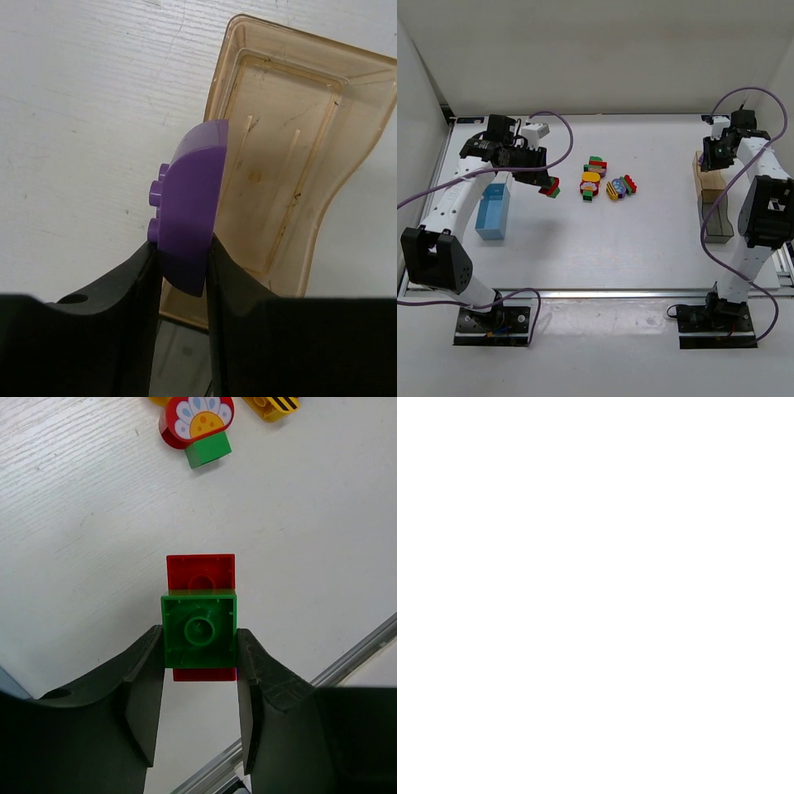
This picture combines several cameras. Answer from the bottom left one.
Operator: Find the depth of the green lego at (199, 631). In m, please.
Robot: That's 0.142 m.
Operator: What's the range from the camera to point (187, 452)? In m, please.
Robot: Around 0.306 m.
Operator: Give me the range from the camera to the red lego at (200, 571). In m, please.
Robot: About 0.153 m.
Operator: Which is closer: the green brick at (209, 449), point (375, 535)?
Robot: The nearer one is the green brick at (209, 449).
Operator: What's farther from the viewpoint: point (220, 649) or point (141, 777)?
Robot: Probably point (220, 649).
